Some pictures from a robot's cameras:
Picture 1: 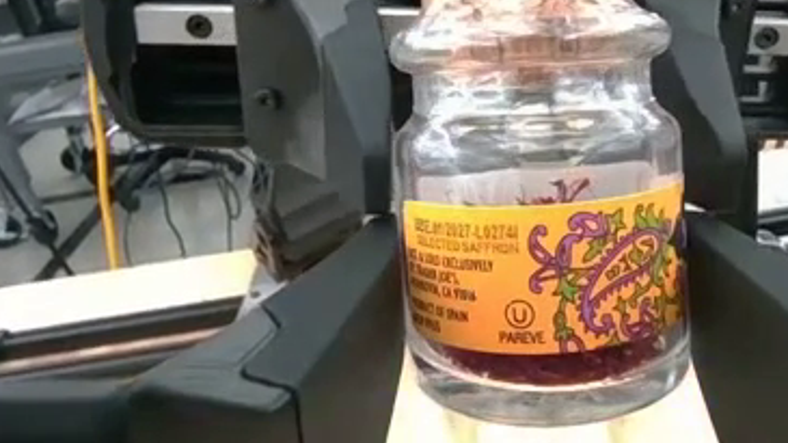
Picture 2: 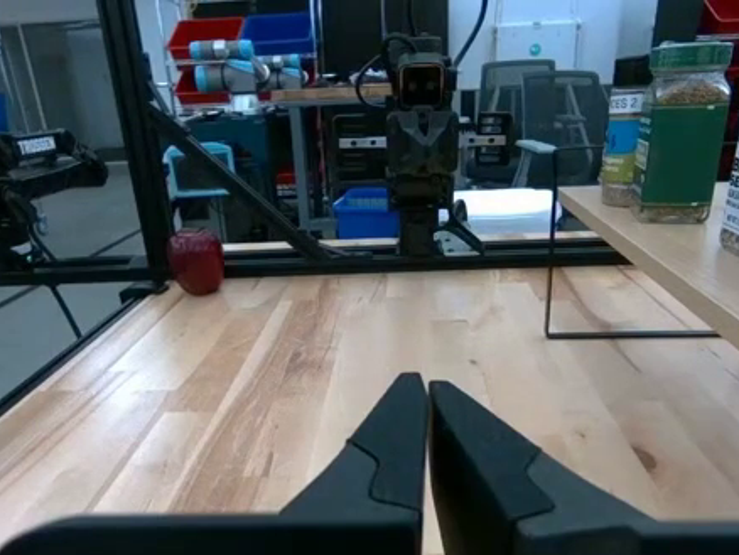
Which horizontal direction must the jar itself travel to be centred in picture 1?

Left.

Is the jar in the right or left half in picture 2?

Right.

